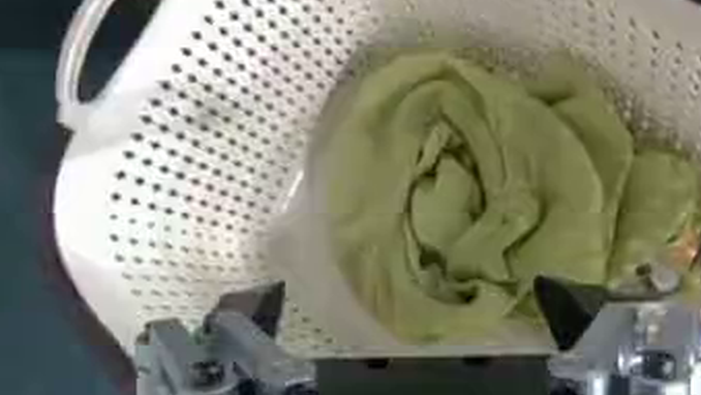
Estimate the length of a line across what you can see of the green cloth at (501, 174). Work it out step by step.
True size ≈ 25.7 cm
Endpoints: (331, 232), (629, 132)
Size in pixels = √((629 − 331)² + (232 − 132)²) = 314 px
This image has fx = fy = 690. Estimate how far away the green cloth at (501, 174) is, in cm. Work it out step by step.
Distance = focal length × true size / size in pixels = 690 × 25.7 / 314 = 56.5 cm
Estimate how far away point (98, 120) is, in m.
0.473
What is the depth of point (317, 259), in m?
0.598
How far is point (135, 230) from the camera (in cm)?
51.0
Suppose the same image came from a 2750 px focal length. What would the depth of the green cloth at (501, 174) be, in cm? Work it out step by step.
Distance = focal length × true size / size in pixels = 2750 × 25.7 / 314 = 225.1 cm
